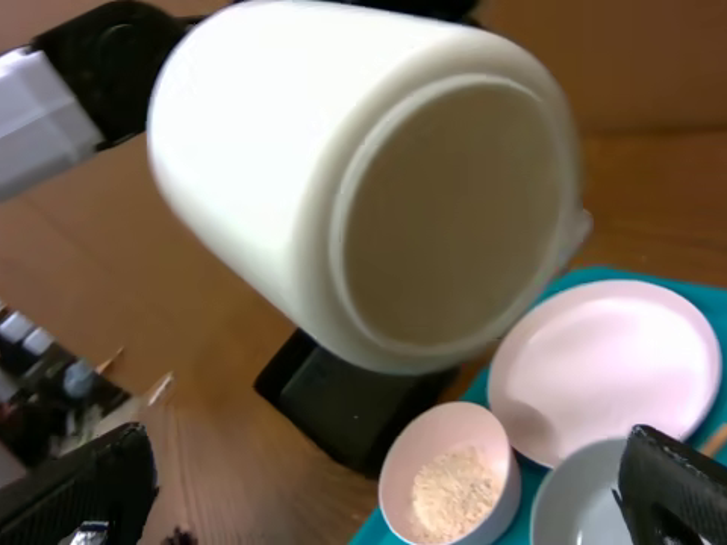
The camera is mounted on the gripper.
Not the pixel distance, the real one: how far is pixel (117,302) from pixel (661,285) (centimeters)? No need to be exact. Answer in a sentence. The distance of pixel (117,302) from pixel (661,285) is about 87 cm.
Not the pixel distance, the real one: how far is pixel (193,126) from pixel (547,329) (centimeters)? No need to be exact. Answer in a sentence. The distance of pixel (193,126) from pixel (547,329) is about 44 cm.
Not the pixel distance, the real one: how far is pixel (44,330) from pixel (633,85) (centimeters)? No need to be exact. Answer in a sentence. The distance of pixel (44,330) from pixel (633,85) is about 101 cm.
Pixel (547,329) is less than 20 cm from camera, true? Nope
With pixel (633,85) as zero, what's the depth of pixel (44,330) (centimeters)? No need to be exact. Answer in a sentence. Pixel (44,330) is more remote from the camera than pixel (633,85) by 34 cm.
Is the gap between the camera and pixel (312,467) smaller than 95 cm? Yep
